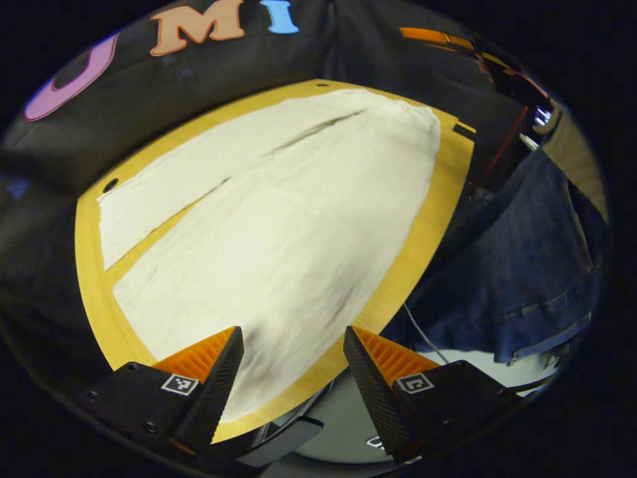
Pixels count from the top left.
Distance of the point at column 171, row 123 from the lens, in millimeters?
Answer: It's 428 millimeters away.
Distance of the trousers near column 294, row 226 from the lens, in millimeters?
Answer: It's 254 millimeters away.
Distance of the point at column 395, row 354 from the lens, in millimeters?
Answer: It's 98 millimeters away.
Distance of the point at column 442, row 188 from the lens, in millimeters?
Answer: It's 294 millimeters away.
